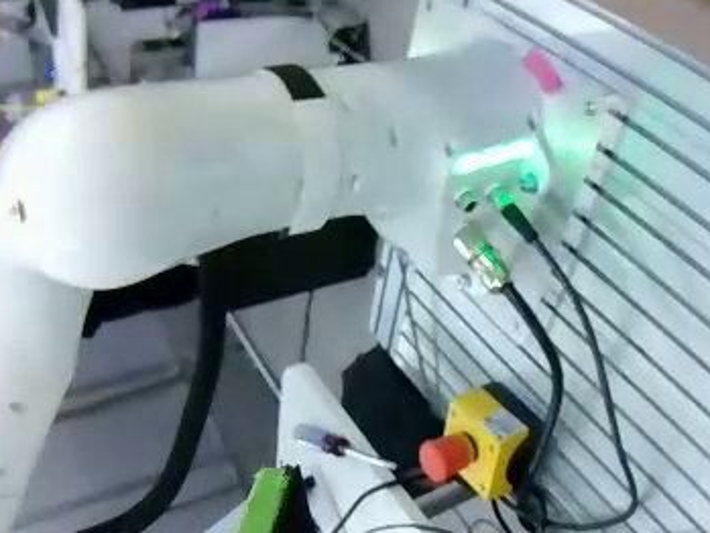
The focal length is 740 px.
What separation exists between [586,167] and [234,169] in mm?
241

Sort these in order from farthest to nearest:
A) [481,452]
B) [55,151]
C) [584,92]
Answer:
[481,452] → [584,92] → [55,151]

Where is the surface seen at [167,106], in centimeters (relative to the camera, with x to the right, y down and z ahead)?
(-10.5, -8.8, 39.9)

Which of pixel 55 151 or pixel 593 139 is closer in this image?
pixel 55 151

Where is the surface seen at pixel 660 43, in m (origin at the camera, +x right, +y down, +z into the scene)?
(0.186, -0.141, 0.422)

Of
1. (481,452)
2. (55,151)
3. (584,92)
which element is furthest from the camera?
(481,452)

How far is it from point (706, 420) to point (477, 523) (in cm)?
29.7

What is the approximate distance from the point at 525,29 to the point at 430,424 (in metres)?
0.376

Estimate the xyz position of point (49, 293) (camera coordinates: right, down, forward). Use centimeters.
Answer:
(-16.4, 1.4, 37.6)

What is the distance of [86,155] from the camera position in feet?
1.180

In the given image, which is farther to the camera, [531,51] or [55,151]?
[531,51]

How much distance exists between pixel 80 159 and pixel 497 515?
0.491 meters

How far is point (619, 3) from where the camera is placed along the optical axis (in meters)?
0.283

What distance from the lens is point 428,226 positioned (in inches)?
20.20

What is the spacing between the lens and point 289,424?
0.769 metres

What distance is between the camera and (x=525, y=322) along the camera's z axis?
0.541 meters

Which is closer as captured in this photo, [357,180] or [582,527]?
[357,180]

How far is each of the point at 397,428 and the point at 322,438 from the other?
76 millimetres

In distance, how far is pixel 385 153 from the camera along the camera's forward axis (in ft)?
1.594

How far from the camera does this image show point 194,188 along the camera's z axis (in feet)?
1.323

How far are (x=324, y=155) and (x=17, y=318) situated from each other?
0.690 ft

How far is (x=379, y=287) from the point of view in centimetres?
74.1

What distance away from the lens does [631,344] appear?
51.1 centimetres
